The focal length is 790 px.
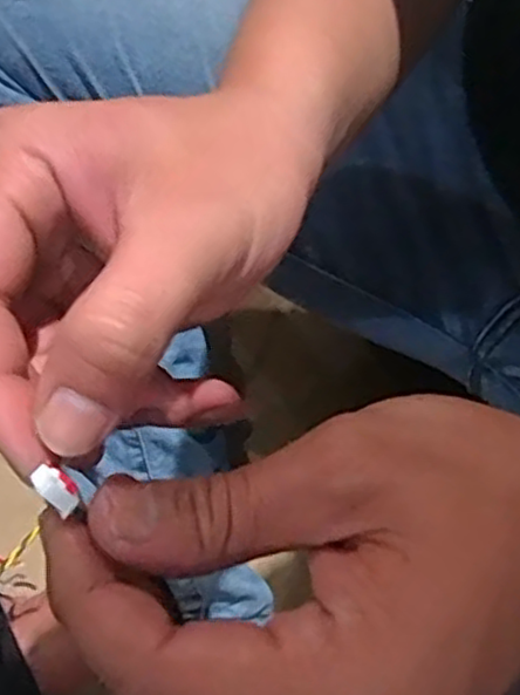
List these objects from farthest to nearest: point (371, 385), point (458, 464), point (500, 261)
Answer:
point (371, 385) > point (500, 261) > point (458, 464)

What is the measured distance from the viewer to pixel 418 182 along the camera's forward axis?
1.414 ft

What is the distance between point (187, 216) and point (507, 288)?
0.877 ft

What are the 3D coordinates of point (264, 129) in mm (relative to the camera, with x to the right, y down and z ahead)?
(1, -61, 215)

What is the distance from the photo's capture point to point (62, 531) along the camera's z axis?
0.175 meters

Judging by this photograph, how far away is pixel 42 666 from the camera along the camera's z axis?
19.51 inches

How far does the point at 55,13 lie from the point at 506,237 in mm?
281

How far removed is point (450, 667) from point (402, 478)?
0.121ft

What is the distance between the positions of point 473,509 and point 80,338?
91mm

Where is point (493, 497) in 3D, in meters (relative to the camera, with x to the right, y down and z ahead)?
(0.049, 0.031, 0.169)

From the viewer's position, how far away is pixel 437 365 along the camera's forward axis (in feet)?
1.600

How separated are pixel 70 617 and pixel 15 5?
387mm

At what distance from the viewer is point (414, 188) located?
434 mm

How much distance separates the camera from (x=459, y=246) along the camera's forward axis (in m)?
0.425

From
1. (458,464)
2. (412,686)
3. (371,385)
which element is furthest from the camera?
(371,385)

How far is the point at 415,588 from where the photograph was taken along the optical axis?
15.8 cm

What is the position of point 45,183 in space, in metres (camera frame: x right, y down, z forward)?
(-0.053, -0.040, 0.190)

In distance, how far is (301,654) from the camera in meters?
0.154

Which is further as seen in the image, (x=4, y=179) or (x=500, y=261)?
(x=500, y=261)

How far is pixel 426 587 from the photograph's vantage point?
0.158m

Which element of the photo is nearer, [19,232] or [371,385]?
[19,232]

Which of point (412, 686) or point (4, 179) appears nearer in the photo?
point (412, 686)
